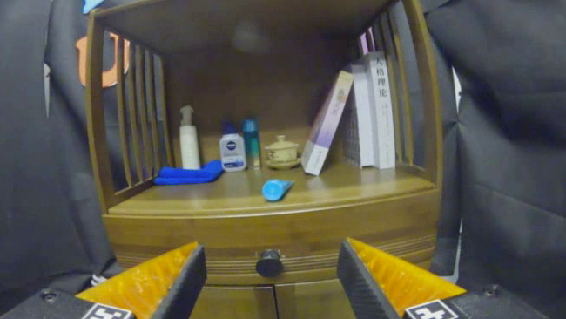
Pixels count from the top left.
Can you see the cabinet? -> yes
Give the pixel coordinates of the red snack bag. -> can't see any red snack bag
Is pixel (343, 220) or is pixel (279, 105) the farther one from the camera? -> pixel (279, 105)
